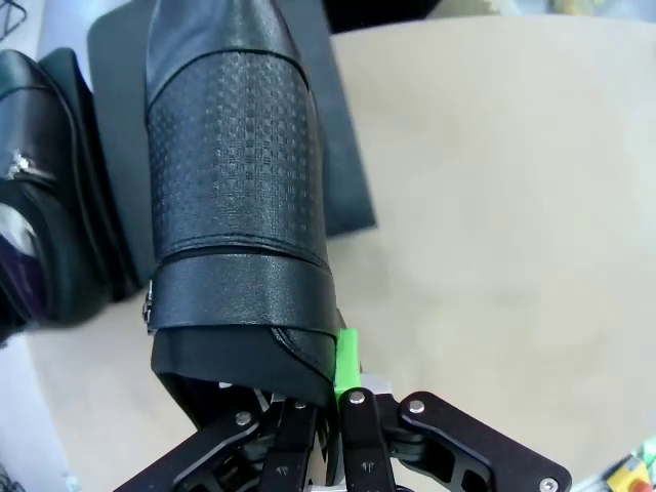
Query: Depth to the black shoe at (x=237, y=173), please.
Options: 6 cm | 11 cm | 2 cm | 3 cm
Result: 11 cm
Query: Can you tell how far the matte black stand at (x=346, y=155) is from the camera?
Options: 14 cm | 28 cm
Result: 28 cm
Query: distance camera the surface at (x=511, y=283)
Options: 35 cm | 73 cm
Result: 35 cm
